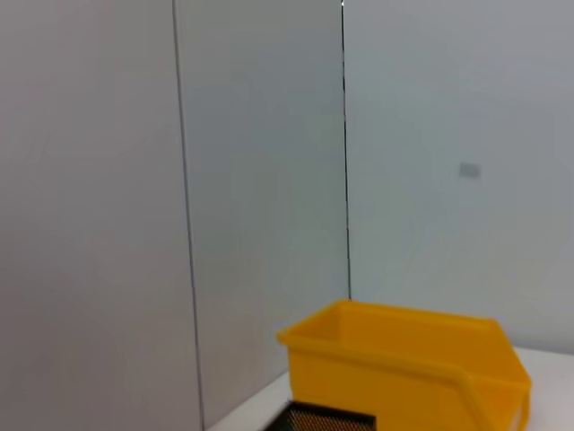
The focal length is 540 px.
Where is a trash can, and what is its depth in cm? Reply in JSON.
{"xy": [404, 367], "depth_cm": 48.5}
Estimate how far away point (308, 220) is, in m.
0.819
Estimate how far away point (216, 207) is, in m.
0.626
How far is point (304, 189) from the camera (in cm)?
80.5
